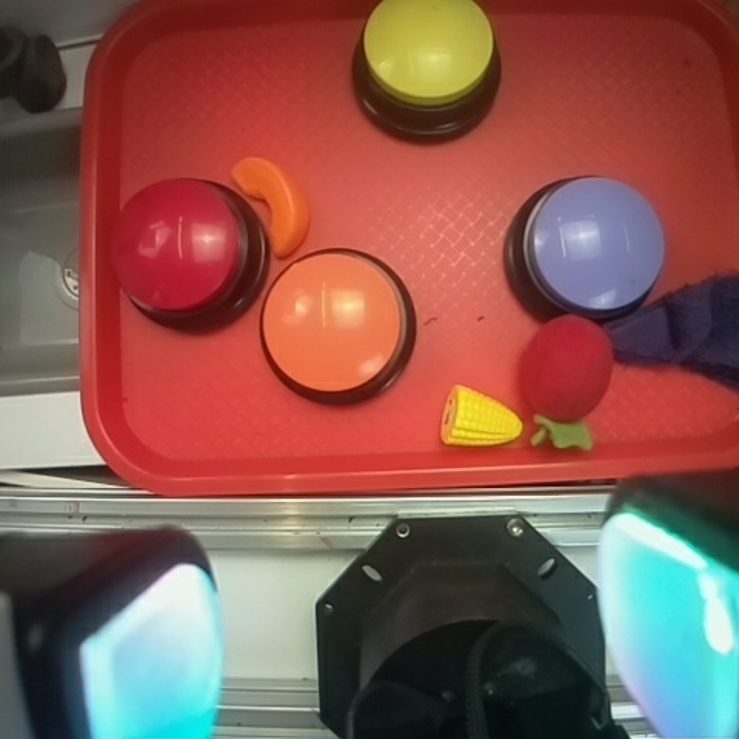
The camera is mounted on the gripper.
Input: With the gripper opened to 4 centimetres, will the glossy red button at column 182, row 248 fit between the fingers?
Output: No.
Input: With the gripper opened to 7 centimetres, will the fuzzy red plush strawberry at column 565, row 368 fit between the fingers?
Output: Yes.
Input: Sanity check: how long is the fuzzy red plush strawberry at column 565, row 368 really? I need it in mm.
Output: 67 millimetres.
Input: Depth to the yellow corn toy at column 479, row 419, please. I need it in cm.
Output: 26.7 centimetres.
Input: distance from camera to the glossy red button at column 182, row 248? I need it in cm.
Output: 25.8 centimetres.
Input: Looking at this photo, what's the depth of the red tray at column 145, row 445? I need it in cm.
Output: 28.9 centimetres.
